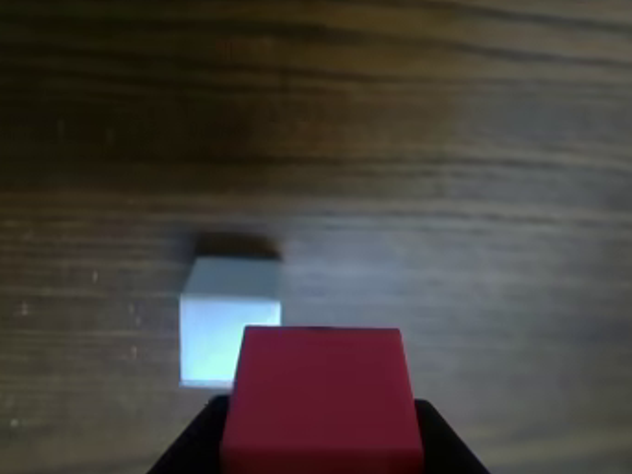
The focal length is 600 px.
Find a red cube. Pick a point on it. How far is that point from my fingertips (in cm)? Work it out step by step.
Where the fingertips would meet: at (314, 434), depth ~ 9.6 cm
Red cube: at (319, 449), depth ~ 7.6 cm
Forward = object depth - fingertip depth = 7.6 - 9.6 = -2.0 cm
Right of the fingertips ~ 0.1 cm
Down from the fingertips ~ -0.6 cm
Straight-line distance = sqrt(forward**2 + right**2 + down**2) = sqrt((-2.0)**2 + 0.1**2 + (-0.6)**2) = 2.1 cm
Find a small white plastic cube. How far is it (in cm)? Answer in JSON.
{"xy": [229, 301], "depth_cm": 14.8}
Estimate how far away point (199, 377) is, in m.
0.151
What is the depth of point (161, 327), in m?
0.182
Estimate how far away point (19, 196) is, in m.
0.168
